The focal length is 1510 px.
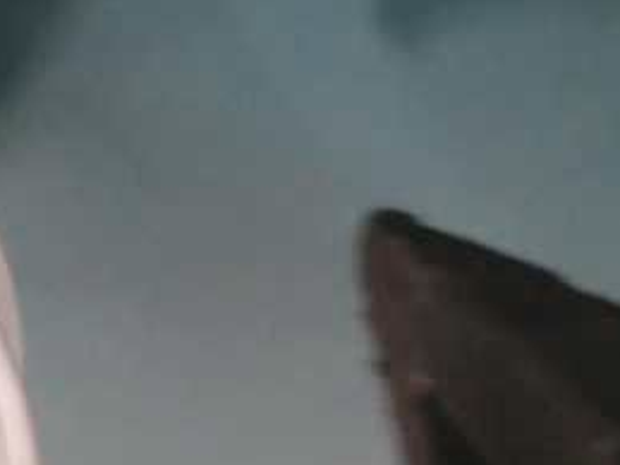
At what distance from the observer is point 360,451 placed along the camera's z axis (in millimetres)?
212

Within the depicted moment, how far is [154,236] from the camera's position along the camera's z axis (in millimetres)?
201

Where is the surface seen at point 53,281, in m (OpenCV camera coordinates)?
(-0.035, 0.007, 0.203)

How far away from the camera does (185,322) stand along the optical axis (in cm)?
20.5

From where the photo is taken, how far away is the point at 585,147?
0.20 metres

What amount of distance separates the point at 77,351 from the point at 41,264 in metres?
0.01

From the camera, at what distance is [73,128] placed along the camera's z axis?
195mm

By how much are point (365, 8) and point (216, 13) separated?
19mm

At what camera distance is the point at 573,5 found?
0.19 m

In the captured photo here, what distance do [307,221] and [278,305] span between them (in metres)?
0.01

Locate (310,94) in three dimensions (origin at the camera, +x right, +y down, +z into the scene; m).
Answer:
(0.000, -0.018, 0.194)

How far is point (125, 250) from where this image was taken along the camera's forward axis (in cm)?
20.1

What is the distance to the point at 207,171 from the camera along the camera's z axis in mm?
198

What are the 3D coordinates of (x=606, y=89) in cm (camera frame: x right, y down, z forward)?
(3.7, -1.8, 19.4)

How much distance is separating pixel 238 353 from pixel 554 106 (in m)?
0.05

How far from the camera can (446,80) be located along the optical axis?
19.4 cm

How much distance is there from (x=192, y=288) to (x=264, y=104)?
28 millimetres
